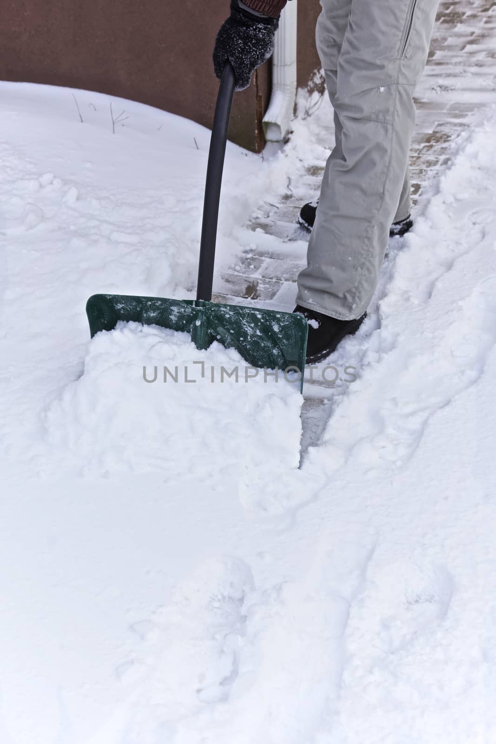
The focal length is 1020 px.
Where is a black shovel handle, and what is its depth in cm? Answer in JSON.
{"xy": [214, 182], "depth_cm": 218.6}
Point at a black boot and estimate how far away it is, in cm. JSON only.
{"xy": [312, 213], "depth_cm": 302.3}
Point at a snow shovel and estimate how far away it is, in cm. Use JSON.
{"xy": [202, 312], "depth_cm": 216.6}
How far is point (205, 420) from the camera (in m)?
2.118
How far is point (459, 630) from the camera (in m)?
1.816
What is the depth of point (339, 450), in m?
2.179
